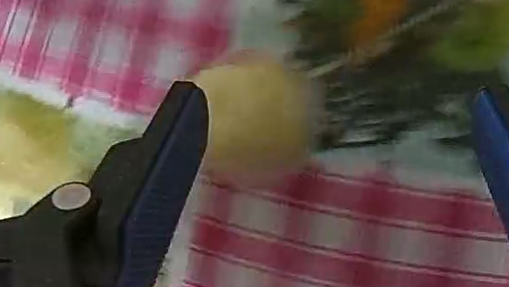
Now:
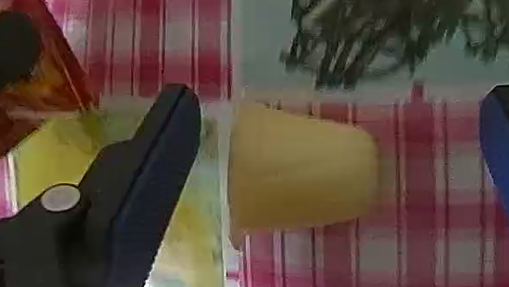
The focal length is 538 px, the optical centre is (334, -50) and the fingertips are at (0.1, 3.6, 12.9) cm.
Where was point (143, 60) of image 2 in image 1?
[129, 76]
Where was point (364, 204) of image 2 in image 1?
[310, 254]
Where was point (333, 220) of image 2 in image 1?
[278, 262]
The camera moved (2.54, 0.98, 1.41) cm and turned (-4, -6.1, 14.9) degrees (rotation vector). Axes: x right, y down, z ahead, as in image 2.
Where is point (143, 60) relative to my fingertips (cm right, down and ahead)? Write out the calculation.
Same point in image 1: (129, 76)
Lens distortion: large, but it has little effect on this depth
With the camera's turn undone = (129, 76) rotated by (4, 6.1, -14.9) degrees = (227, 73)
Disparity in x = 227 − 143 = 84 px
Pixels from centre = 227 − 334 = -107 px
Depth = (focal length × move right − pixels from centre × move ahead) ÷ disparity = (538 × 2.54 − (-107) × 1.41) ÷ 84 = (1366.52 − (-150.87)) ÷ 84 = 1517.39 ÷ 84 = 18.1 cm
Right of the camera ≈ -6.8 cm
Down from the camera ≈ 3.9 cm
Offset = (right, down, depth) − fingertips = (-6.8, 3.9, 18.1) − (0.1, 3.6, 12.9) = (-6.9, 0.3, 5.2) cm
Would closing now pinch that exact spot? no
